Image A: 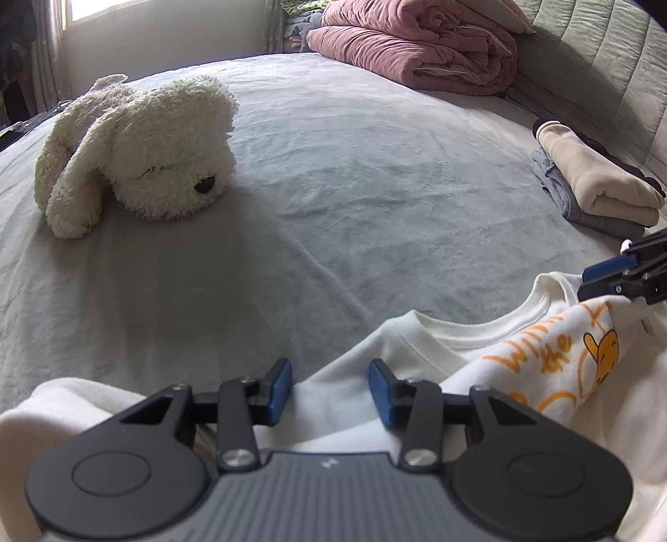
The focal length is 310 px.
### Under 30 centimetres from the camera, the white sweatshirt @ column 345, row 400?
Yes

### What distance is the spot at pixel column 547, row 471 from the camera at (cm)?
4.7 centimetres

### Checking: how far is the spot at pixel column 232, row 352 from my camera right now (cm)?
16.5 centimetres

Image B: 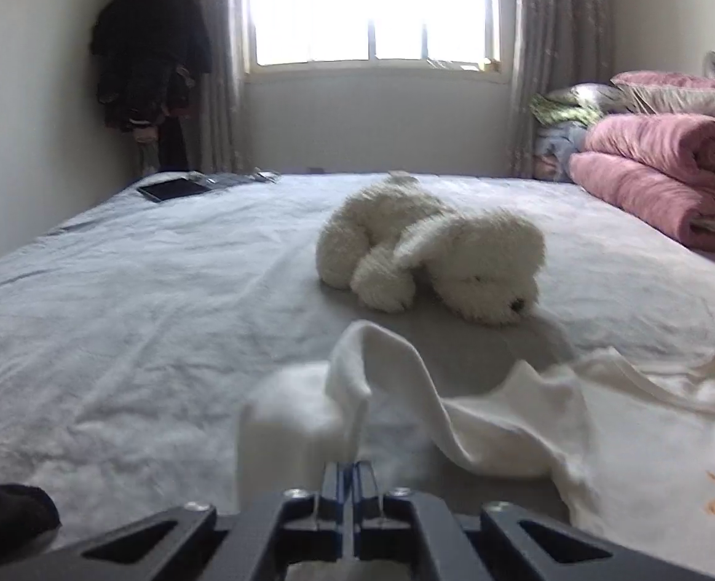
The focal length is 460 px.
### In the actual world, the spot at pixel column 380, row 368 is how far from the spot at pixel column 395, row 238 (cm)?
32.6 centimetres

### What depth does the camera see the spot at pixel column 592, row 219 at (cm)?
98.4 centimetres

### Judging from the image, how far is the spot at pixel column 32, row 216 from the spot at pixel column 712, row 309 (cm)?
218.0 centimetres

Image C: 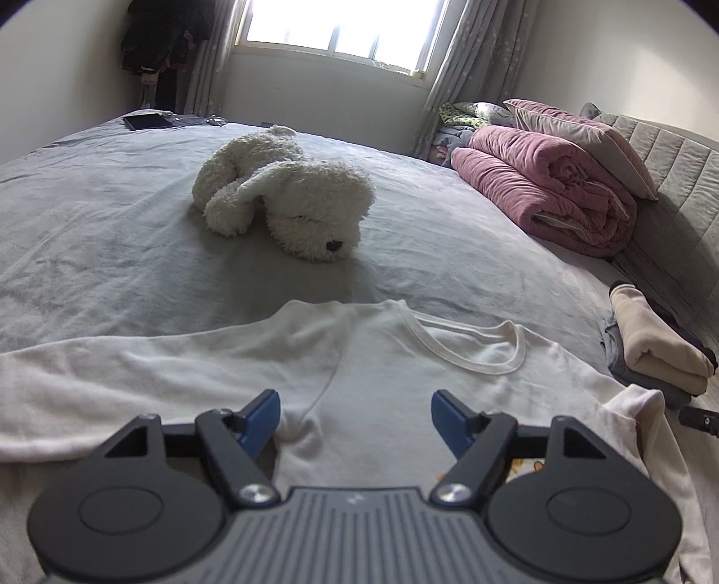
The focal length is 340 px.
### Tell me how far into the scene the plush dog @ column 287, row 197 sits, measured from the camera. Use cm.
35.2 centimetres

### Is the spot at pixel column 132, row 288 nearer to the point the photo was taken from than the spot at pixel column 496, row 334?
Yes

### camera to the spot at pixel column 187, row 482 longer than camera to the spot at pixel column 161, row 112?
No

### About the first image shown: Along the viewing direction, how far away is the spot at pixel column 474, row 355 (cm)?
16.3 centimetres

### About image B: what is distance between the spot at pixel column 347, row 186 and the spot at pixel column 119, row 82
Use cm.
147.0 centimetres

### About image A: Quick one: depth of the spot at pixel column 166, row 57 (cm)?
143.6 centimetres

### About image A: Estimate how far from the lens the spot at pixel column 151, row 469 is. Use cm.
5.1 centimetres

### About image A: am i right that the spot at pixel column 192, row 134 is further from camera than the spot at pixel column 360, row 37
No

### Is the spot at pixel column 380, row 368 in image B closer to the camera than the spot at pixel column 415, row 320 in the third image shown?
Yes

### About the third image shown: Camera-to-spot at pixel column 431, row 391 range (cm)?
25.9 centimetres

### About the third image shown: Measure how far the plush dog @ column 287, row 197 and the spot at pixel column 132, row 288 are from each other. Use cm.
19.1 centimetres

